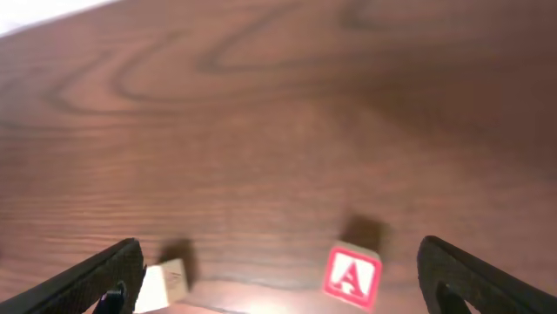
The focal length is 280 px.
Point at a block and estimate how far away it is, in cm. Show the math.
Location: (354, 266)
Edges: (327, 267), (377, 283)
Apparent size = sqrt((377 - 327)**2 + (283 - 267)**2) = 52 px
Physical size ~ 3.1 cm
Depth = focal length * physical size / apparent size = 280 * 3.1 / 52 = 16.7 cm
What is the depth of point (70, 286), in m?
0.07
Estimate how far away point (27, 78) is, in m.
0.34
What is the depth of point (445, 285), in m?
0.07
